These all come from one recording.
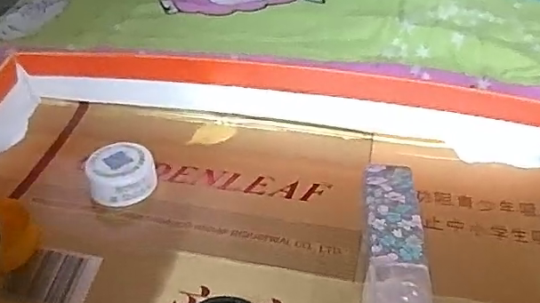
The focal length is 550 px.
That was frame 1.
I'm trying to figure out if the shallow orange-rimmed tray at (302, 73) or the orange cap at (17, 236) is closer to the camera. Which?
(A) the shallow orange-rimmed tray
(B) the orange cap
(B) the orange cap
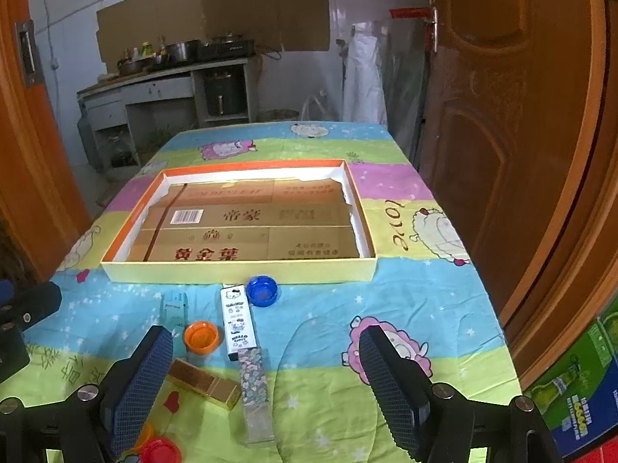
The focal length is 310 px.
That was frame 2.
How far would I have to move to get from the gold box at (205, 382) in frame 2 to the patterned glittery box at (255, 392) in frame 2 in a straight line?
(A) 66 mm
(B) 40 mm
(B) 40 mm
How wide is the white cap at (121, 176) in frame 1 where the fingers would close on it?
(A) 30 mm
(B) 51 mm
(A) 30 mm
